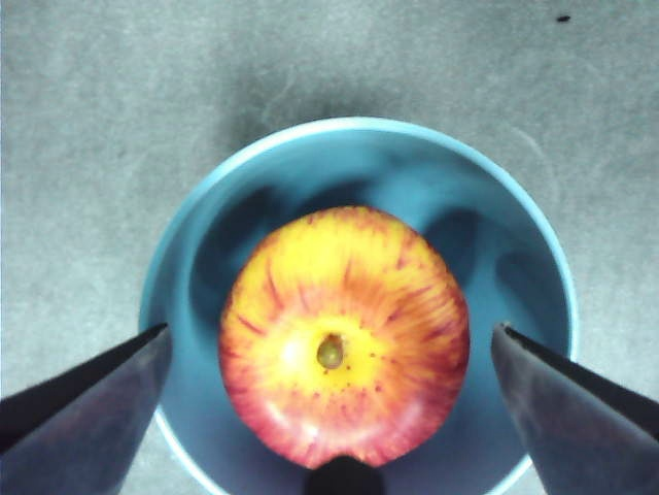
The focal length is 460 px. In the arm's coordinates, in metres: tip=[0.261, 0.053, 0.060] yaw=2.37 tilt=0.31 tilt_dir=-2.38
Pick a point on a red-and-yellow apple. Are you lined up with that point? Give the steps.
Red-and-yellow apple: at (345, 352)
Where the gripper would land: (337, 335)
Offset right in the picture: about 0.001 m
Offset up in the picture: about -0.001 m
Picture right, in the arm's axes = (cos(yaw), sin(yaw)) = (cos(2.37), sin(2.37)) = (-0.717, 0.697)
Picture up, in the arm's axes = (-sin(yaw), cos(yaw)) = (-0.697, -0.717)
Move = offset right * picture right + offset up * picture up = 0.001 * (-0.717, 0.697) + (-0.001) * (-0.697, -0.717) = (0.000, 0.001) m
New position = tip + move = (0.261, 0.053) + (0.000, 0.001) = (0.261, 0.054) m
Distance to move = sqrt(0.000^2 + 0.001^2) = 0.001 m
Lined up (within 0.02 m)? 0.001 < 0.02, so yes
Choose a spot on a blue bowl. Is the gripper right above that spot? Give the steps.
Blue bowl: at (494, 259)
Where the gripper would land: (337, 335)
Offset right in the picture: about 0.053 m
Offset up in the picture: about 0.020 m
Picture right, in the arm's axes = (cos(yaw), sin(yaw)) = (cos(2.37), sin(2.37)) = (-0.717, 0.697)
Picture up, in the arm's axes = (-sin(yaw), cos(yaw)) = (-0.697, -0.717)
Move = offset right * picture right + offset up * picture up = 0.053 * (-0.717, 0.697) + 0.020 * (-0.697, -0.717) = (-0.052, 0.023) m
New position = tip + move = (0.261, 0.053) + (-0.052, 0.023) = (0.209, 0.076) m
Distance to move = sqrt((-0.052)^2 + 0.023^2) = 0.057 m
Lined up (within 0.02 m)? 0.057 >= 0.02, so no
